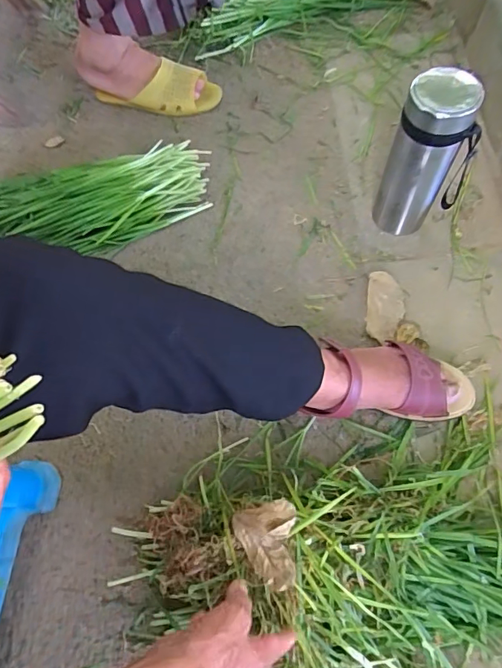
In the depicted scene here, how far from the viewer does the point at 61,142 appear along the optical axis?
86.4 centimetres

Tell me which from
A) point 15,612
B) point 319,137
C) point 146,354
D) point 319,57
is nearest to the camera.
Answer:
point 146,354

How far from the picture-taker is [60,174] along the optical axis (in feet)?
2.512

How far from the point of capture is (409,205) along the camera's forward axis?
68.2 cm

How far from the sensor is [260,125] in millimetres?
858

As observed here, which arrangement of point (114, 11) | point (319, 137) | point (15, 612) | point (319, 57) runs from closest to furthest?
1. point (15, 612)
2. point (114, 11)
3. point (319, 137)
4. point (319, 57)

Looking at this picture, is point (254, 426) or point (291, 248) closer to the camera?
point (254, 426)

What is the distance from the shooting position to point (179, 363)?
37.0 cm

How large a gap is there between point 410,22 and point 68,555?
1.126 m

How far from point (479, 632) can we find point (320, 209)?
0.608 meters

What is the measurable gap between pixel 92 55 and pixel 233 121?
0.266 m

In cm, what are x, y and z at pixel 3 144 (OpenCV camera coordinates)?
(-46.4, -35.7, 88.1)

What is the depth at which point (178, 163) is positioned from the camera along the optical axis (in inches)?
30.65

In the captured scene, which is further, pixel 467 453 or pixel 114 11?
pixel 114 11

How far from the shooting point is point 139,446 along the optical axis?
63.7 cm

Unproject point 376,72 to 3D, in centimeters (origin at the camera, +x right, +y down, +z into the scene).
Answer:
(23.8, -49.6, 88.9)

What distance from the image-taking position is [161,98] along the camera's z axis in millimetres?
859

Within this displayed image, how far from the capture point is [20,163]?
0.870m

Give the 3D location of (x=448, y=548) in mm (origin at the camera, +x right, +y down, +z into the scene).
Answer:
(219, 239, 521)

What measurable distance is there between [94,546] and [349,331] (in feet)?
1.479

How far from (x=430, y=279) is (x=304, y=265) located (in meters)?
0.192

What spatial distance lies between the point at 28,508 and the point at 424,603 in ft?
1.540

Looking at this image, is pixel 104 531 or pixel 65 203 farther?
pixel 65 203
